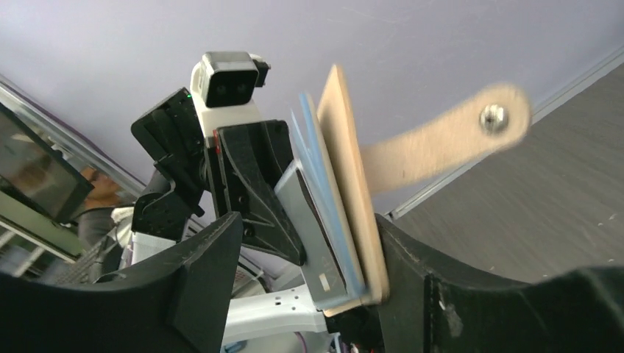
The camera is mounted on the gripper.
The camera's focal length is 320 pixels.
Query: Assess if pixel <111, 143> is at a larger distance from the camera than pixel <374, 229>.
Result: Yes
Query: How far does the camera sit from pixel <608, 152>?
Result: Approx. 0.484 m
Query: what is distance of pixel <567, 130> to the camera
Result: Approx. 0.557 m
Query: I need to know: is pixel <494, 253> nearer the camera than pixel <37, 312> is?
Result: No
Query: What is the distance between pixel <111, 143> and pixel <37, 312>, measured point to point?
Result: Approx. 0.725 m
